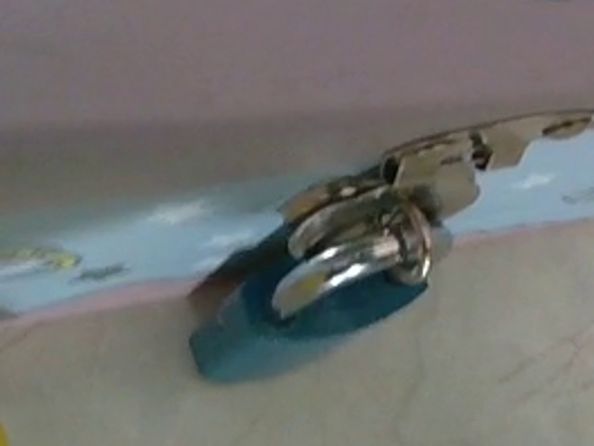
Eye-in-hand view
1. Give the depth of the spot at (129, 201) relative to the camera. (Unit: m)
About 0.073 m.
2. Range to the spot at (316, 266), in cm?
About 9.7 cm.
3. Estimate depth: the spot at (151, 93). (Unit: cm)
About 5.5 cm.
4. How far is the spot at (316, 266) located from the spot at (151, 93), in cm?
About 4.5 cm.
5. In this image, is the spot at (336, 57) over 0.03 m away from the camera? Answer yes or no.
Yes.
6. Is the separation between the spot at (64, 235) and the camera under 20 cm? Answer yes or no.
Yes.
